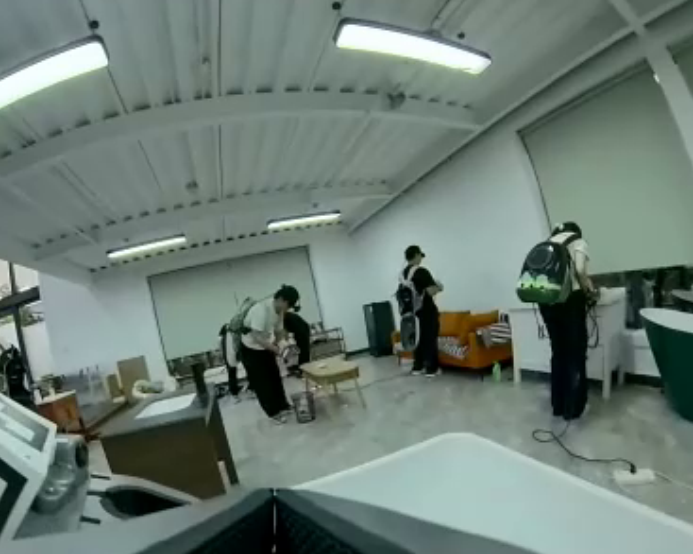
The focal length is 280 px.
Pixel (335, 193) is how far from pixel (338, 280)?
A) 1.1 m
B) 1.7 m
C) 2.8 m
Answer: B
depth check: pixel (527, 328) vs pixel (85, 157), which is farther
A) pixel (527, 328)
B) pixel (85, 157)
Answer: A
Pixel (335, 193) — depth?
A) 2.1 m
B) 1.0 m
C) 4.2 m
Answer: C
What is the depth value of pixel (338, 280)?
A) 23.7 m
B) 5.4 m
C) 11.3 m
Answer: B
